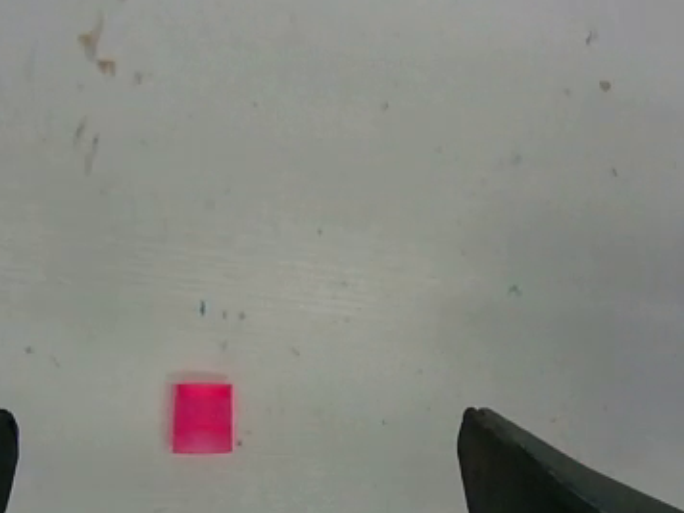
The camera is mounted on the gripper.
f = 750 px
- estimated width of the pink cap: 27 mm.
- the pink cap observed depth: 327 mm.
